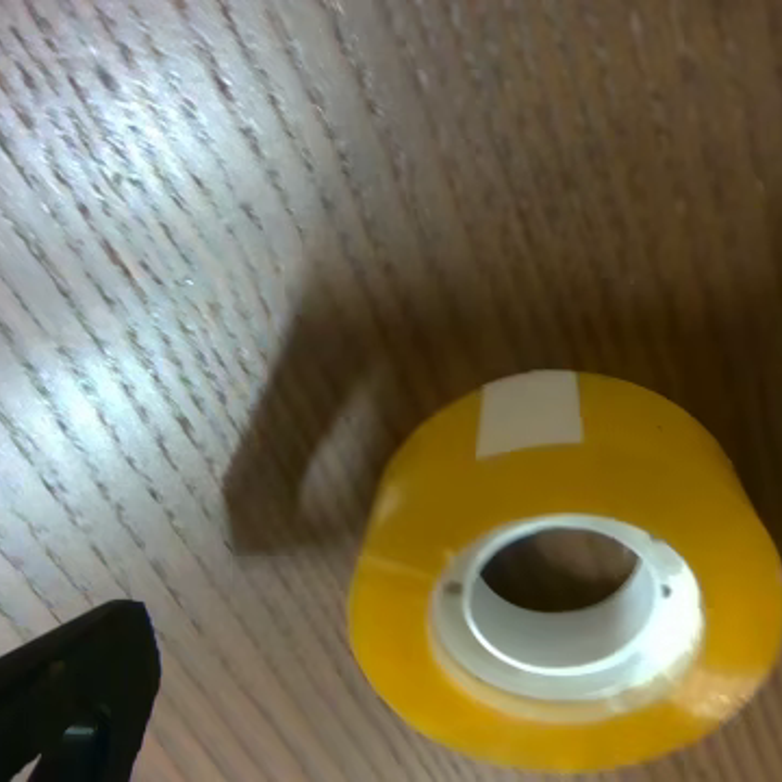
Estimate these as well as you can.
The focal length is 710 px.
**Where does the yellow tape roll at (578,691) sit, left or right, with respect to the gripper?**
Right

